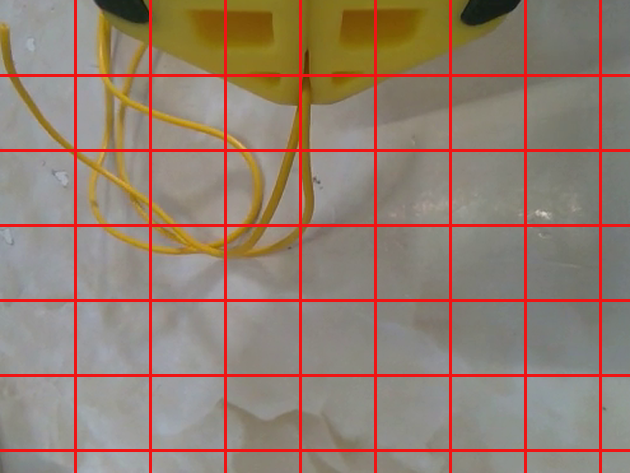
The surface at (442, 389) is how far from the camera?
The camera is 100 mm from the surface at (442, 389).
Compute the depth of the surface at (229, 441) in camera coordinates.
The depth is 136 mm.
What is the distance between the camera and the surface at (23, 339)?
About 205 mm.
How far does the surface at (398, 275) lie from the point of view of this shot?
That's 105 mm.
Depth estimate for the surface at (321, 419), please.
117 mm, roughly.
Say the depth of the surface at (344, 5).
Depth: 61 mm.
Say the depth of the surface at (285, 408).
Depth: 124 mm.
